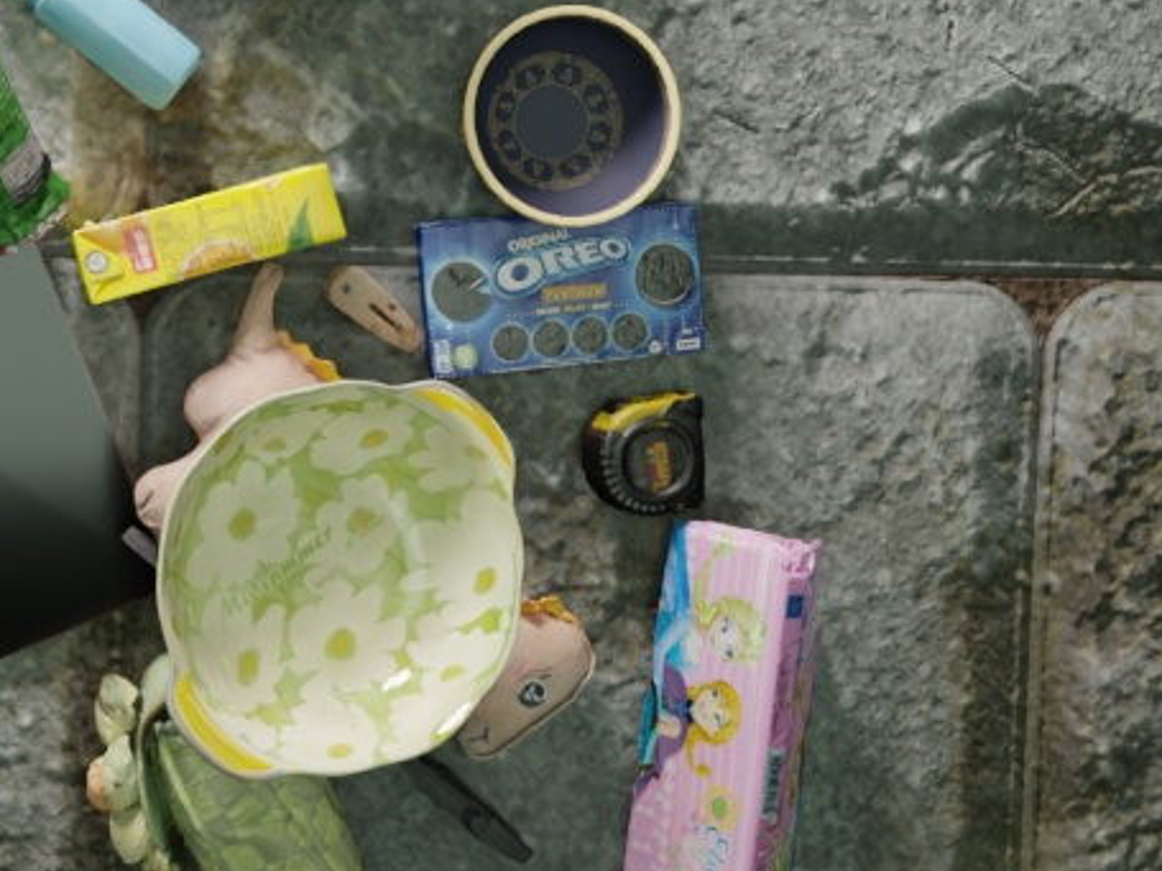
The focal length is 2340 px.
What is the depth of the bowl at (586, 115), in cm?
122.2
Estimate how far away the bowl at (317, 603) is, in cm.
115.0
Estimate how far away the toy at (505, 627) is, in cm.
122.2
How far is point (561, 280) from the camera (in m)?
1.232
